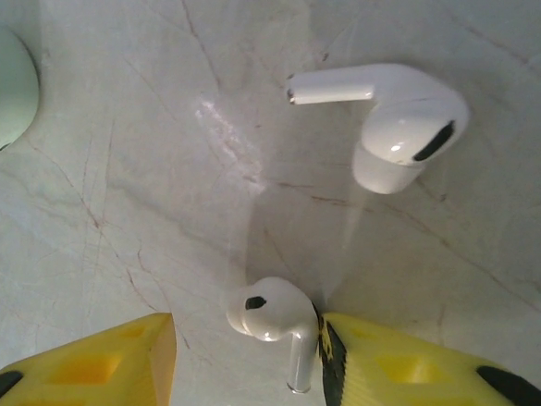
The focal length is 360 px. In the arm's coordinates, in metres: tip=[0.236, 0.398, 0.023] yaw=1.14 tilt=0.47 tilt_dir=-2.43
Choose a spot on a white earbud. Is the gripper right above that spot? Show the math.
White earbud: pixel (273, 316)
Spot straight below the gripper: (249, 328)
Error right in the image ~ 0.008 m
Error up in the image ~ 0.008 m
Image right, in the arm's axes = (cos(yaw), sin(yaw)) = (cos(1.14), sin(1.14)) = (0.418, 0.909)
Image up, in the arm's axes = (-sin(yaw), cos(yaw)) = (-0.909, 0.418)
Move = error right * image right + error up * image up = 0.008 * (0.418, 0.909) + 0.008 * (-0.909, 0.418) = (-0.004, 0.011) m
Target = tip + move = (0.236, 0.398) + (-0.004, 0.011) = (0.232, 0.409) m
Distance to move = sqrt((-0.004)**2 + 0.011**2) = 0.012 m
Lined up (within 0.02 m)? 0.012 < 0.02, so yes
